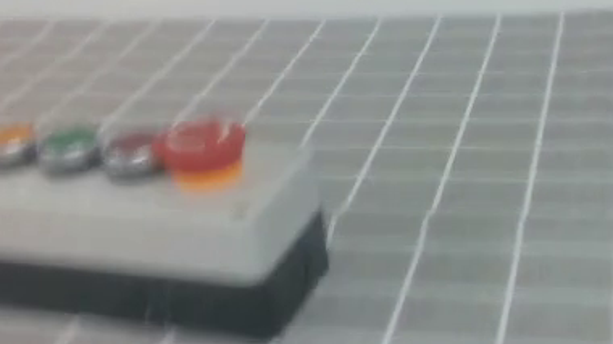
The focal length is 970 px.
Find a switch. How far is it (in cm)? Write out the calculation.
Pixel: (120, 220)
Endpoints: (103, 314), (127, 126)
Size in the image = √((127 - 103)² + (314 - 126)²) = 190 px
Physical size ≈ 8.4 cm
Depth = focal length × physical size / size in the image = 970 × 8.4 / 190 = 42.9 cm
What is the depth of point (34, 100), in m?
0.678
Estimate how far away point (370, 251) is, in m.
0.475
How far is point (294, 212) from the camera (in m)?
0.421
